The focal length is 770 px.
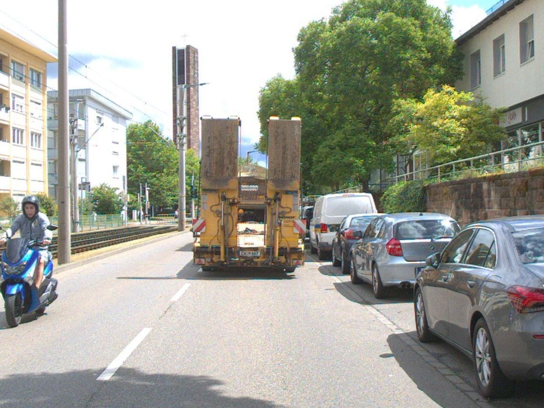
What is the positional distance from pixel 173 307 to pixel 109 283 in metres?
4.16

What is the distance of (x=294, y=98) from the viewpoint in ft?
102

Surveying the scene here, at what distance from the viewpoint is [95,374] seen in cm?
710

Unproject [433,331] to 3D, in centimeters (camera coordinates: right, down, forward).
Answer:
(186, 141, 895)

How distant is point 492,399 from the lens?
6.38 m

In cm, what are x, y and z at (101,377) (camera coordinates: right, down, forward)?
(-156, 152, 701)

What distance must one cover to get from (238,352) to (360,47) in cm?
2073

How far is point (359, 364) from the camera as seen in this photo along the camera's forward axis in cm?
787

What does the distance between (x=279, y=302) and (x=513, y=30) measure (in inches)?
622

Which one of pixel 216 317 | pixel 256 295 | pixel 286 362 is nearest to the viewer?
pixel 286 362

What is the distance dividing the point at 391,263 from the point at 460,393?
249 inches

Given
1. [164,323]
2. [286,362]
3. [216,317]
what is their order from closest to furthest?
[286,362]
[164,323]
[216,317]

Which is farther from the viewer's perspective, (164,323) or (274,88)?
(274,88)

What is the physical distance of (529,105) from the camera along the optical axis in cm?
2455

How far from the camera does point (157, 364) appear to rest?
7670 mm

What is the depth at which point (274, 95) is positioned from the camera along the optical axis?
30453 mm

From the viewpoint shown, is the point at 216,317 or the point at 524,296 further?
the point at 216,317

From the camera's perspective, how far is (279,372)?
737 centimetres

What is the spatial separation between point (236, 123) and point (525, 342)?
1170 centimetres

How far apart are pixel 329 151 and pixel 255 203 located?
10.6ft

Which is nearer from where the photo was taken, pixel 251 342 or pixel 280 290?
pixel 251 342

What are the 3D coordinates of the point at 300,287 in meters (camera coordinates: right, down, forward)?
(0.56, 1.60, 15.43)

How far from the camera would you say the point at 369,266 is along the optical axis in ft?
48.1
